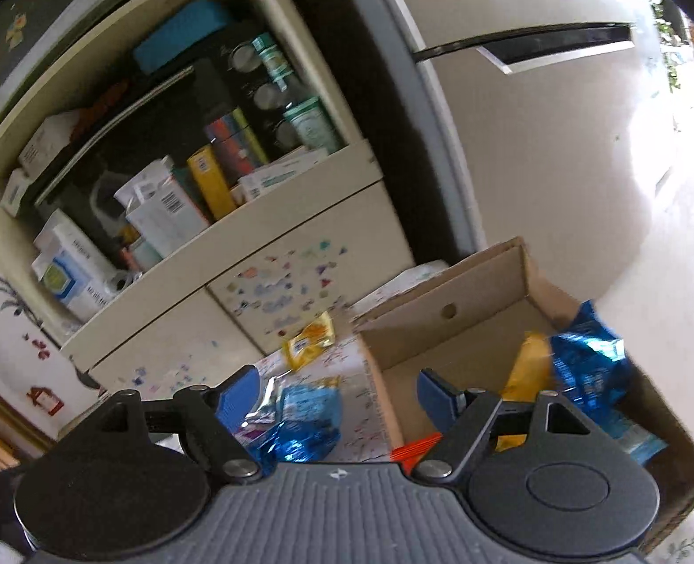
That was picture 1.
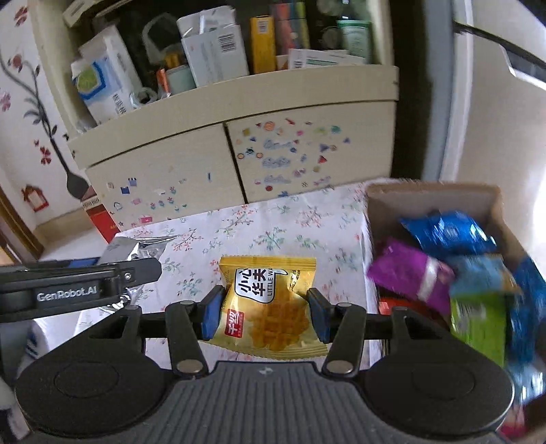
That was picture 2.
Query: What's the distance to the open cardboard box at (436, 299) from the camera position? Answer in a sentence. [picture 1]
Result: From where the picture was taken, the open cardboard box at (436, 299) is about 306mm away.
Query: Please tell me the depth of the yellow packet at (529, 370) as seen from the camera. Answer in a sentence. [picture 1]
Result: The picture puts the yellow packet at (529, 370) at a depth of 214mm.
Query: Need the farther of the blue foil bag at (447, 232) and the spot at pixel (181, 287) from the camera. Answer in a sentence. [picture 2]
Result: Between the blue foil bag at (447, 232) and the spot at pixel (181, 287), the object deeper in the scene is the spot at pixel (181, 287).
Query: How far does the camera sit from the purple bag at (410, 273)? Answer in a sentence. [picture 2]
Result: Along the camera's viewing axis, the purple bag at (410, 273) is 184mm out.
